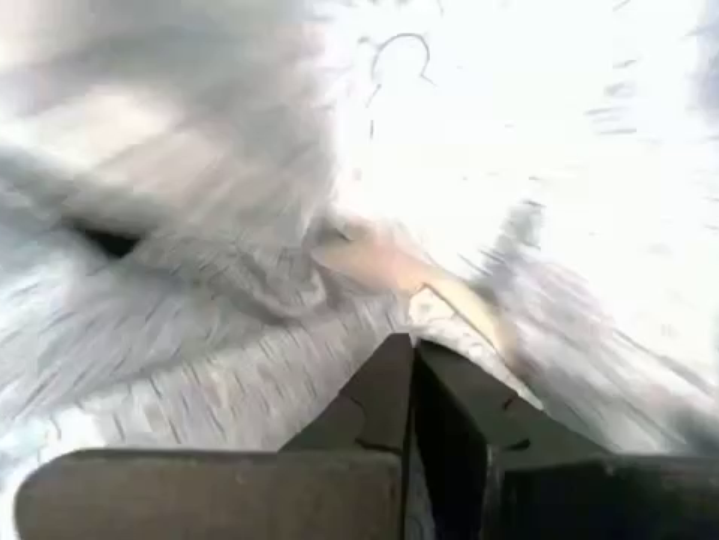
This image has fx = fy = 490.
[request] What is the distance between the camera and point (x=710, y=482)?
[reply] 3 centimeters
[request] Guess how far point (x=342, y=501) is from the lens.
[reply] 3 centimeters
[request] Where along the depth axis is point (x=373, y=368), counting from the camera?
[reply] 8 centimeters
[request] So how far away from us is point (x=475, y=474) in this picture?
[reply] 6 centimeters
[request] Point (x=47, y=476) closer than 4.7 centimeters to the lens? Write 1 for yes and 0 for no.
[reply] 1
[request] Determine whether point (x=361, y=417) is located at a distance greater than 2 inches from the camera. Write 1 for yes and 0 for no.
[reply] 1
